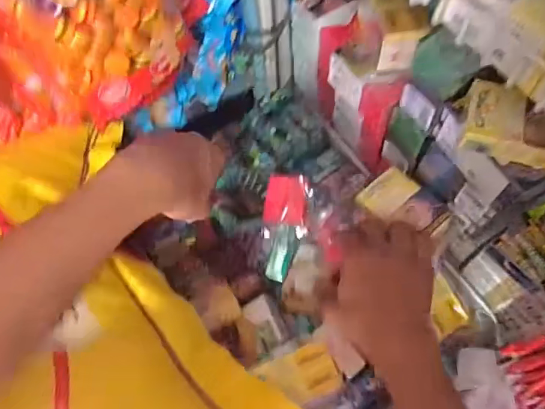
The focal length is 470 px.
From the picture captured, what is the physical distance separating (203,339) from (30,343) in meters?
0.155

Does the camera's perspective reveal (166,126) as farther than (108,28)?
Yes

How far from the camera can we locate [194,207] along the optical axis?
390 mm

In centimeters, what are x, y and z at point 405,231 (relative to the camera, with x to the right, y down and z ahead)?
(12.3, 2.5, 42.6)

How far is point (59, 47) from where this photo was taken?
0.401 metres

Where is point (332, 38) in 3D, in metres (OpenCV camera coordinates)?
(0.068, -0.189, 0.526)

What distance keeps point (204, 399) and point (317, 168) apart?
32.6cm

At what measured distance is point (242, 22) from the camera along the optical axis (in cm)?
54.9

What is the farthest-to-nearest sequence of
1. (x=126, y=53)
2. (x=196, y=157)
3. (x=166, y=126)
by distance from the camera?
(x=166, y=126) → (x=126, y=53) → (x=196, y=157)

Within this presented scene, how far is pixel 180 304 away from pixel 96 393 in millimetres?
114

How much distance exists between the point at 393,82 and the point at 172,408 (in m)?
0.363

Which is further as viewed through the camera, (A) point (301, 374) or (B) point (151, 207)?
(A) point (301, 374)

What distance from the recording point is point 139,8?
0.413 m

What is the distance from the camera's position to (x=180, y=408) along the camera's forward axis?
37.9 cm

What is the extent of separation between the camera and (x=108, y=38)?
1.363 feet

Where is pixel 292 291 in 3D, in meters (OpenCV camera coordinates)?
(0.023, 0.101, 0.543)

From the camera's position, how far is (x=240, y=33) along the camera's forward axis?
559mm

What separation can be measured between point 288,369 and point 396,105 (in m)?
0.285

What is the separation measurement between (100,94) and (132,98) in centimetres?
3.3

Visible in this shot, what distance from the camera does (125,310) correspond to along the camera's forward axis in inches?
16.05

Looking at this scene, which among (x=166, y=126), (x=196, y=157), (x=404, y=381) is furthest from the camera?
(x=166, y=126)

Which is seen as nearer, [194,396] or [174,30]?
[194,396]

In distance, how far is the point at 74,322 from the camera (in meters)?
0.366
